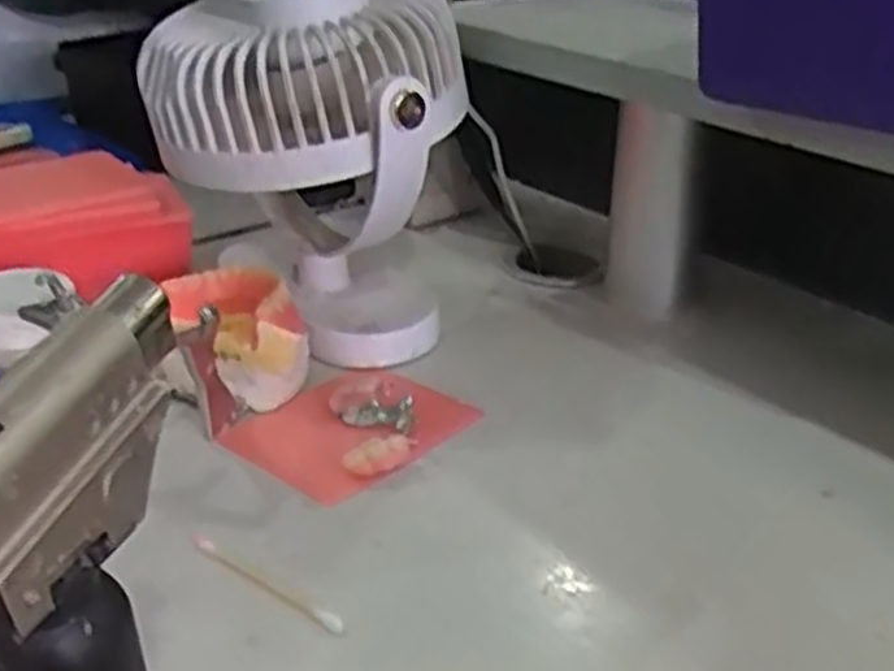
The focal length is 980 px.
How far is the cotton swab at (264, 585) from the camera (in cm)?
33.1
